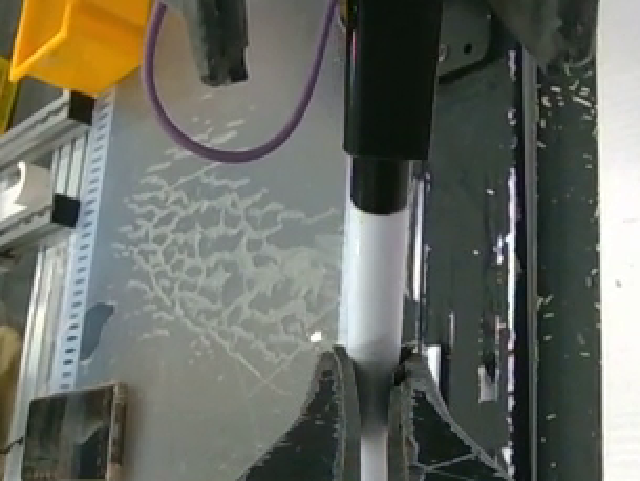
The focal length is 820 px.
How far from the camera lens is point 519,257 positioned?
0.413 m

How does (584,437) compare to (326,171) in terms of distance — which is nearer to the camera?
(584,437)

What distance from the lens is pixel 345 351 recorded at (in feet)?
0.454

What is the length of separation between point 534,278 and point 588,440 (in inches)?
3.40

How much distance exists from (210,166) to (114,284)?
0.496 feet

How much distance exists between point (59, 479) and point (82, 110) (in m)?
0.357

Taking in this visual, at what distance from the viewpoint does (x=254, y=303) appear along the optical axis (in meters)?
0.562

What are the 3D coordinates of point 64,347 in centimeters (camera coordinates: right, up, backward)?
(-23.2, -9.8, -76.4)

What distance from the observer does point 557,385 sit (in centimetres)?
38.6

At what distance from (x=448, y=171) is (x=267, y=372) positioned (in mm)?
181

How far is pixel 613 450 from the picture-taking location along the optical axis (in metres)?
0.347

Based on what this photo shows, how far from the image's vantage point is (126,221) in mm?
729

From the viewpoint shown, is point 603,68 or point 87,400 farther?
point 87,400

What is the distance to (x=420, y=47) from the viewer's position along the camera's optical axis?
107mm

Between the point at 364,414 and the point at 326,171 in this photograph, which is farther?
the point at 326,171

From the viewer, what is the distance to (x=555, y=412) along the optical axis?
382mm

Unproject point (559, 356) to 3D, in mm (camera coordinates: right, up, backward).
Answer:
(117, -56, -389)

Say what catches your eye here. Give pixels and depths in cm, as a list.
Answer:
- white pen barrel [376,290]: 12.9 cm
